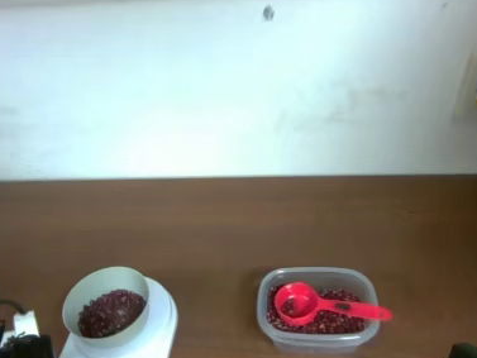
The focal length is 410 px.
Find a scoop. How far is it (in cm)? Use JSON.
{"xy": [299, 292], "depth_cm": 58.3}
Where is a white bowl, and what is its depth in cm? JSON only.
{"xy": [114, 278], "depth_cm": 62.0}
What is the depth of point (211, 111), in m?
0.797
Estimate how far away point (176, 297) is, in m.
0.669
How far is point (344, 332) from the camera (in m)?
0.542
